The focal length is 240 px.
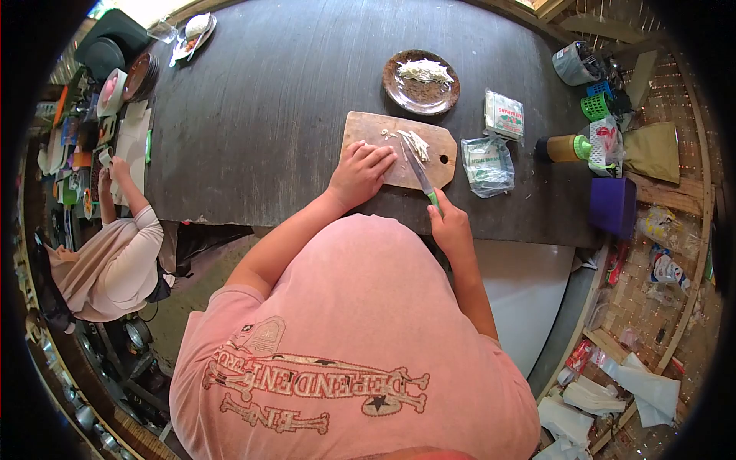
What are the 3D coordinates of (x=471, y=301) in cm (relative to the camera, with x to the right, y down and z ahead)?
(19.9, 12.3, 42.7)

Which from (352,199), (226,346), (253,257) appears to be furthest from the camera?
(352,199)

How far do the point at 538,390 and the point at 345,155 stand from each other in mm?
1340

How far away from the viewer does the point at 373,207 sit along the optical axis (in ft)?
1.794

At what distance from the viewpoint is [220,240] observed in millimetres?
949

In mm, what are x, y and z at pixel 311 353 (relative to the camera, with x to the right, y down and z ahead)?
(-58, 111, 205)

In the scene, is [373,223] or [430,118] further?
[430,118]

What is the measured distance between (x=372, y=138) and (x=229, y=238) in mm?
936

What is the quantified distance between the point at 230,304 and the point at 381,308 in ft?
0.737

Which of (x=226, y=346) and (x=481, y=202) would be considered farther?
(x=481, y=202)

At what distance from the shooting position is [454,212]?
0.449m

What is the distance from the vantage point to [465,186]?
54.6 cm

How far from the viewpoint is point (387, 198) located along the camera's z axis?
0.549m

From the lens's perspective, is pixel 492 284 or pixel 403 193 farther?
pixel 492 284

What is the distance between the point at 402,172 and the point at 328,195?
17.7 centimetres

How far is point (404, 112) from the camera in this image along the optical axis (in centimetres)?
50.8

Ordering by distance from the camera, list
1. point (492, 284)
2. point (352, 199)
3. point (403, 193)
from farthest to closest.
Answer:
point (492, 284) → point (403, 193) → point (352, 199)

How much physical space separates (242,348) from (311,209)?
321mm

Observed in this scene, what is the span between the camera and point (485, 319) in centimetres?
42.4

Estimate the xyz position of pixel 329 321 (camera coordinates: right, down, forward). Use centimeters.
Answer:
(-4.5, 8.8, 23.8)

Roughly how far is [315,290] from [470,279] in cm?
30.1

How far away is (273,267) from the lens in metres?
0.404

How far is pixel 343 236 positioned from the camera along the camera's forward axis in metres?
0.383
